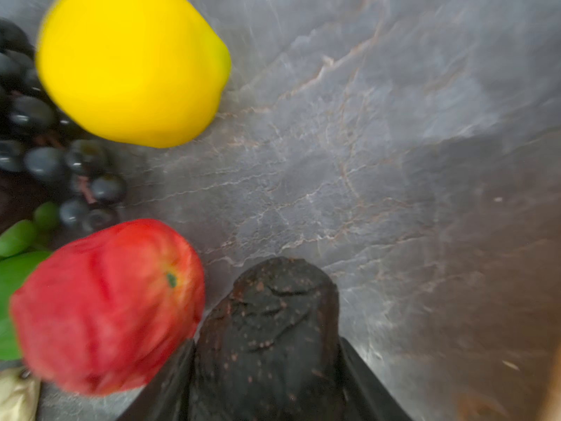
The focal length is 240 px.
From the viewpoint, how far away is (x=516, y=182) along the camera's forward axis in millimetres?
118

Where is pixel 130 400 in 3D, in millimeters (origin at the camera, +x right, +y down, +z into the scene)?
(-96, 113, 141)

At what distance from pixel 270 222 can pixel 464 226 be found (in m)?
0.096

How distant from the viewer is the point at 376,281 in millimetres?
125

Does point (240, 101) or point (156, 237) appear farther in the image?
point (240, 101)

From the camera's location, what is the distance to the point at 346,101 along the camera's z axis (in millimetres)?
130

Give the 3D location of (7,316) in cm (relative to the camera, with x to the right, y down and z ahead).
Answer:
(-13.8, 5.0, 10.8)

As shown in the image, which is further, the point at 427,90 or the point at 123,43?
the point at 427,90

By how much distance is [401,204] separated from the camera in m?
0.125

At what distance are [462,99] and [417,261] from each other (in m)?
0.078

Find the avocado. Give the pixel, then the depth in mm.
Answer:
(268, 320), 72 mm

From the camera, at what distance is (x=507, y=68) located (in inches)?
4.76

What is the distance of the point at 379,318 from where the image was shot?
0.123 meters

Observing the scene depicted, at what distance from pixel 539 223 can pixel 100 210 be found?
0.217 meters

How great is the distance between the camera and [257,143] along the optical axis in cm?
13.6

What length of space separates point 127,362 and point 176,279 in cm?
3.4

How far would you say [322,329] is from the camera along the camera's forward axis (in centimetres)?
7.5

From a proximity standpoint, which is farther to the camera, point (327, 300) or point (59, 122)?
point (59, 122)
